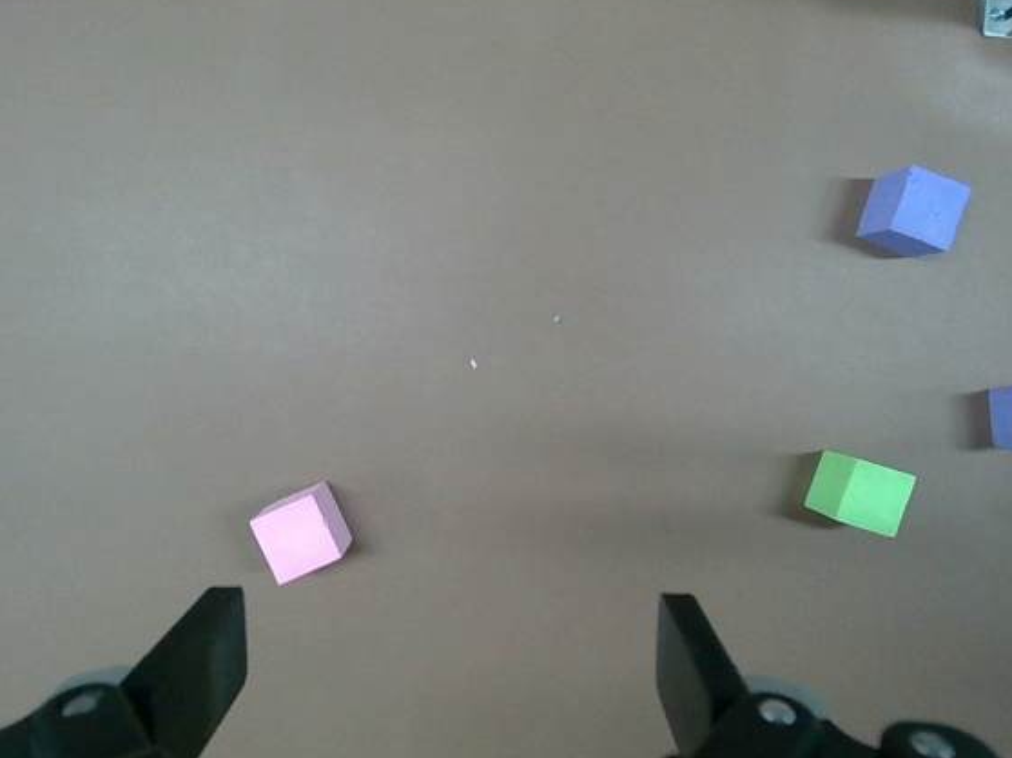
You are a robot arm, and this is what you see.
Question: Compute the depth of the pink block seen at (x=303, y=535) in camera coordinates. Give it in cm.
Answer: About 61.2cm from the camera.

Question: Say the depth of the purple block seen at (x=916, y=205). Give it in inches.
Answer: Depth: 24.8in.

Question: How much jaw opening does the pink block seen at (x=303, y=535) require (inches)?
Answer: Approximately 2.8in.

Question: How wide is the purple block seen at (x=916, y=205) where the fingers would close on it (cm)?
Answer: Approximately 8.0cm.

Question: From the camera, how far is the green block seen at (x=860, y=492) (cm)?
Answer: Roughly 63.5cm.

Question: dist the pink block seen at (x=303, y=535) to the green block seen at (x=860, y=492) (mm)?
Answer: Straight line: 500mm.

